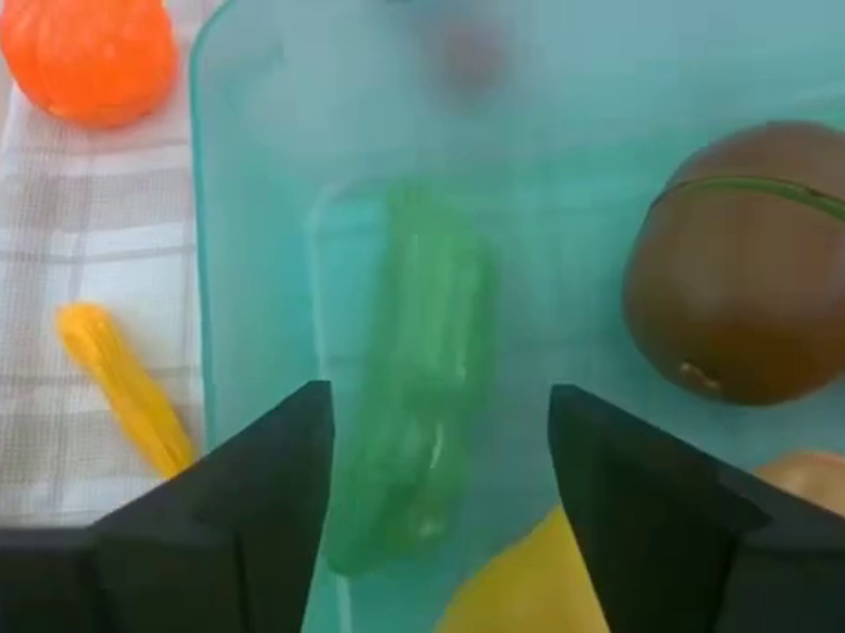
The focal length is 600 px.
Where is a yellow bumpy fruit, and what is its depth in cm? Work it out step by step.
Location: (90, 337)
Endpoints: (107, 399), (146, 372)
Span in the image = sqrt((146 - 107)^2 + (399 - 372)^2) = 47 px
True span ≈ 1.2 cm
Depth = focal length * true span / span in the image = 600 * 1.2 / 47 = 15.3 cm
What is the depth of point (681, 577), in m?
0.067
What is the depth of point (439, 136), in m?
0.173
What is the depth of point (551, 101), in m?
0.173
